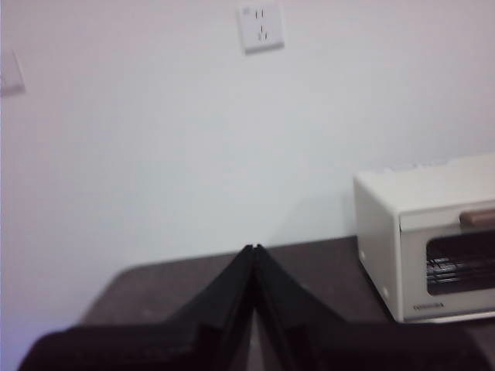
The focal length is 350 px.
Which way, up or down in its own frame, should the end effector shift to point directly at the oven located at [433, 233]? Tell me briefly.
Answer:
You'd move down.
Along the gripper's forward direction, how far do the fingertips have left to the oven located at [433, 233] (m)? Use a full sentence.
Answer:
In the pointing direction, the distance still to close between the jaws and the oven located at [433, 233] is 0.301 meters.
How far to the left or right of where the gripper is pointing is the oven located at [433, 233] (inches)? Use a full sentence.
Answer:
The left-right offset of the oven located at [433, 233] with respect to the end effector is 9.1 inches to the right.
